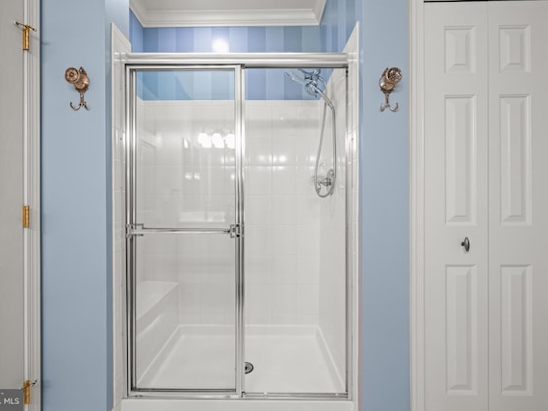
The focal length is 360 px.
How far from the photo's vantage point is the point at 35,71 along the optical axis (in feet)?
5.49

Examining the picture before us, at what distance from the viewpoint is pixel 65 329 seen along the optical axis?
67.1 inches

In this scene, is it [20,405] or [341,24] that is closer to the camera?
[20,405]

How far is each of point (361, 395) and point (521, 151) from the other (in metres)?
1.39

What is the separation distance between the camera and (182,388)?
1.92m

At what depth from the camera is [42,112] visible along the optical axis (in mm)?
1705

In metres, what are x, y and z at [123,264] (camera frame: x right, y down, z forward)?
(-0.79, 0.31, 1.87)

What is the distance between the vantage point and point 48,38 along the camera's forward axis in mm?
1700

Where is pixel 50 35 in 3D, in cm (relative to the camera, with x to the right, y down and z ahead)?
(-107, -81, 170)

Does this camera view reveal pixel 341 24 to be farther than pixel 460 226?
Yes

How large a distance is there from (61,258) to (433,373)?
1.86m

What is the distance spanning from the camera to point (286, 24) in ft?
10.3

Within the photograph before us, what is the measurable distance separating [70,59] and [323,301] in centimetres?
226

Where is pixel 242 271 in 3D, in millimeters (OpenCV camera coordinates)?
(-172, 357, 1937)

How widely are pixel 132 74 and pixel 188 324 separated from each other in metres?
1.39

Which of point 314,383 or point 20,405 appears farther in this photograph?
point 314,383

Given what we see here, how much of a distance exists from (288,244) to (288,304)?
486 millimetres

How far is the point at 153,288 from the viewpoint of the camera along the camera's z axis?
196 cm

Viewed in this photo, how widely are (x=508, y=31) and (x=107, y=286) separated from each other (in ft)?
7.41

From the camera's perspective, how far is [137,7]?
9.55 feet

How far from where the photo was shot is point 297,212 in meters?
3.01
